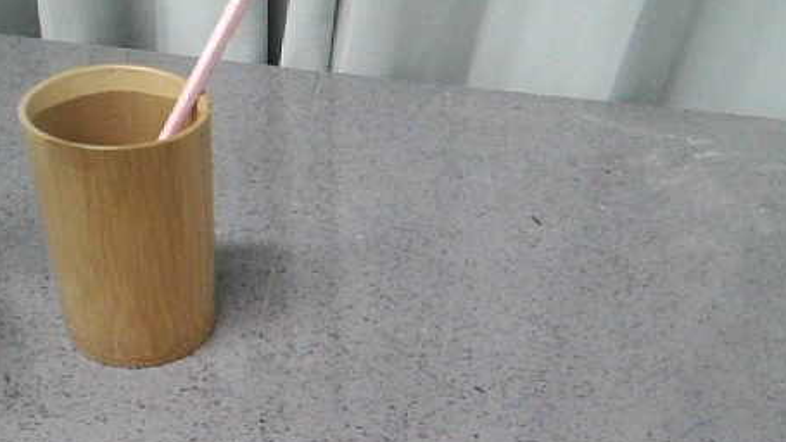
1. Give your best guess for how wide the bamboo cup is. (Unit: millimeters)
~75 millimetres
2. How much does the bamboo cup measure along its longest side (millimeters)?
~145 millimetres
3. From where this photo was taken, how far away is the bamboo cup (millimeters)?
~365 millimetres
